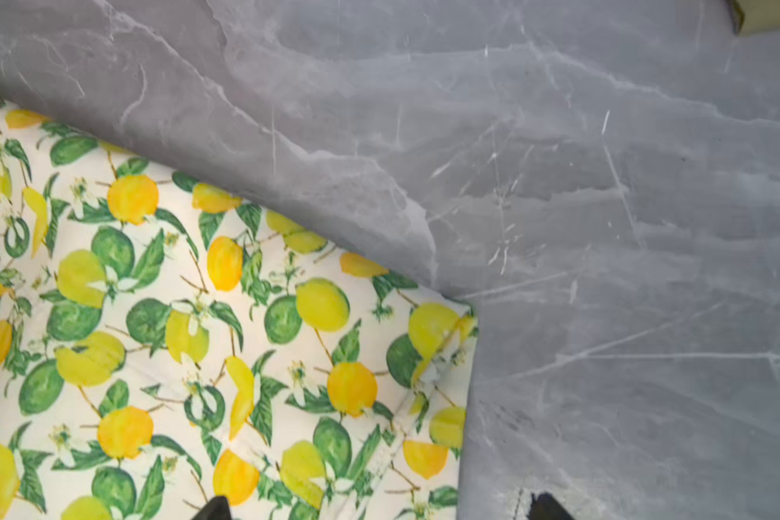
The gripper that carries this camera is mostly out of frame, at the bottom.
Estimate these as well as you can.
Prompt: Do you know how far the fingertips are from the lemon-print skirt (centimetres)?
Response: 15.6 cm.

